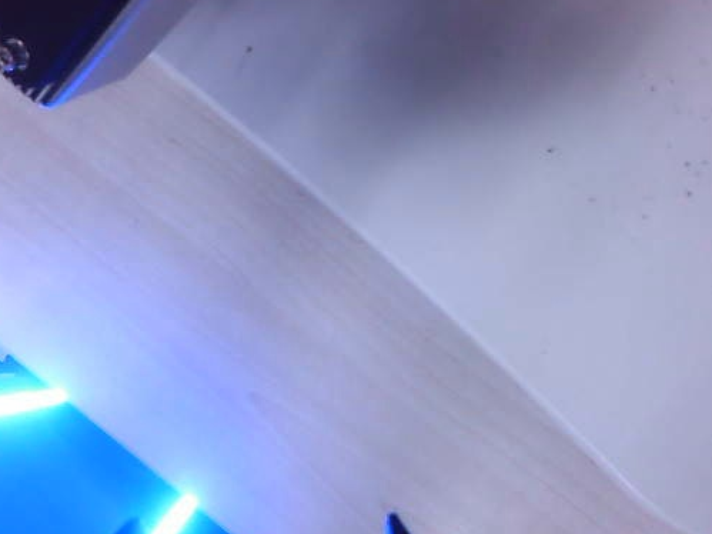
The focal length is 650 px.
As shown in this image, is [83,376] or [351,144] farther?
[83,376]

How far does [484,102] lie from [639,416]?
11.9 cm

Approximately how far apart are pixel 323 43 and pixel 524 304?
0.117m

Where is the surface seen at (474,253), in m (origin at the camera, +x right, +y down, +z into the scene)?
(0.041, -0.005, 0.228)

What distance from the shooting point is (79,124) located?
1.001 ft

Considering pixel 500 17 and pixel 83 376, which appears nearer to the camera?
pixel 500 17

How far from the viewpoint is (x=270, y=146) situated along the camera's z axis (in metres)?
0.237

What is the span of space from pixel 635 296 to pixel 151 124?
21.9cm

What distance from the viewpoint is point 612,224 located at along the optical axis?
22.3 centimetres

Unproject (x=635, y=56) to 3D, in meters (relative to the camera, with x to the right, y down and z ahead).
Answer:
(0.093, -0.070, 0.222)

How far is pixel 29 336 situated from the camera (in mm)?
309

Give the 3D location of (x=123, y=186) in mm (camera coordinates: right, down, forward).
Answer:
(-110, -38, 303)

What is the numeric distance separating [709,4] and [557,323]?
116 millimetres

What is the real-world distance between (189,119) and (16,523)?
23.8 cm

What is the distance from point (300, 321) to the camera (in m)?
0.295

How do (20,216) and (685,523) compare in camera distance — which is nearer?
(685,523)

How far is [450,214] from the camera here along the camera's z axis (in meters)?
0.229

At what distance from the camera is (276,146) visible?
23.7cm

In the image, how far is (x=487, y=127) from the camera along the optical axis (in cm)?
22.8

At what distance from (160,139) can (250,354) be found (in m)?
0.109

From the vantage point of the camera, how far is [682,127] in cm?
22.0
